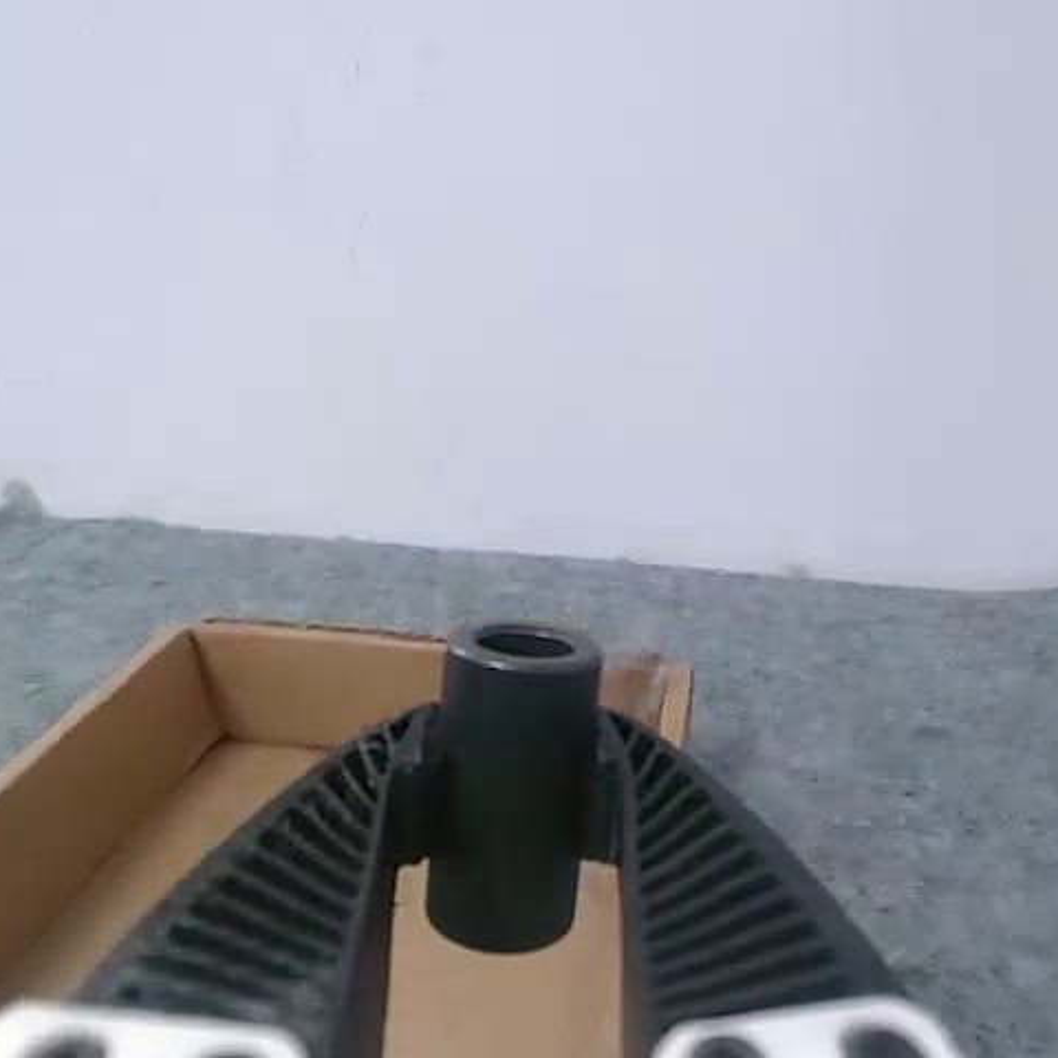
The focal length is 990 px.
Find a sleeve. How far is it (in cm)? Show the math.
Pixel: (514, 847)
Opposite edges: (433, 787), (598, 787)
Size in the image = 598 − 433 = 165 px
Real size ≈ 2.0 cm
Distance from the camera = focal length × real size ÷ size in the image = 990 × 2.0 ÷ 165 = 12.0 cm
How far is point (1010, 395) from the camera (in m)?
0.42
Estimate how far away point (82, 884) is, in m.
0.28
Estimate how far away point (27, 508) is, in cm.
50.1
